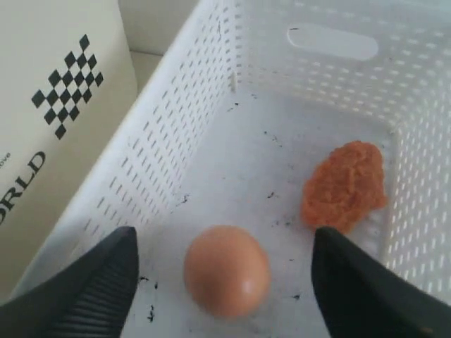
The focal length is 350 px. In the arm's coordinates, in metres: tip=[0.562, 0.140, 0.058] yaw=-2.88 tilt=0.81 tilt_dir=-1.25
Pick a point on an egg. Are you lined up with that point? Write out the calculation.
Egg: pixel (227, 271)
Where the gripper would land if lowered straight down: (230, 268)
Offset right in the picture ~ -0.001 m
Offset up in the picture ~ -0.002 m
Picture right, in the arm's axes = (cos(yaw), sin(yaw)) = (cos(-2.88), sin(-2.88)) = (-0.966, -0.259)
Picture up, in the arm's axes = (-sin(yaw), cos(yaw)) = (0.259, -0.966)
Move = offset right * picture right + offset up * picture up = -0.001 * (-0.966, -0.259) + (-0.002) * (0.259, -0.966) = (0.000, 0.002) m
New position = tip + move = (0.562, 0.140) + (0.000, 0.002) = (0.562, 0.142) m
Distance to move = sqrt(0.000**2 + 0.002**2) = 0.002 m
Lined up (within 0.02 m)? 0.002 < 0.02, so yes
